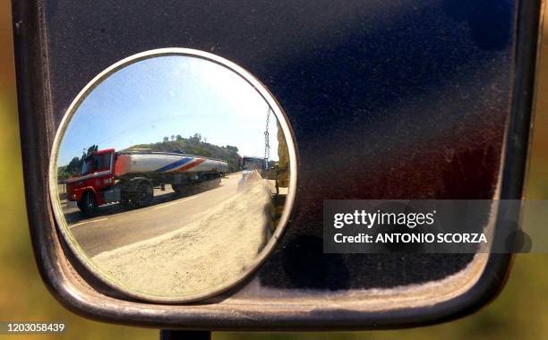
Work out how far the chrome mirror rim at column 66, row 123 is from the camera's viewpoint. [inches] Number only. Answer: 13.5
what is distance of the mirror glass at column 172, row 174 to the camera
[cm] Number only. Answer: 33.2
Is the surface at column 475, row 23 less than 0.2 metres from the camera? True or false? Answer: false
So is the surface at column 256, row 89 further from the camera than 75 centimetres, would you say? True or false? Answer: false
